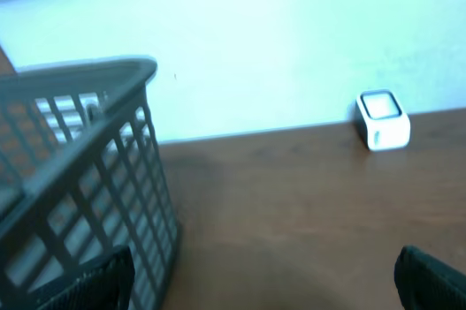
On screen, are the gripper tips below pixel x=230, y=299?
no
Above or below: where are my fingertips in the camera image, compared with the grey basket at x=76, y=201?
below
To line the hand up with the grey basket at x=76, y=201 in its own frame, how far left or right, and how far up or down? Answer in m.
left: 0.132; down: 0.042
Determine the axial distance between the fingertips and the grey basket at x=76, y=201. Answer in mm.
96
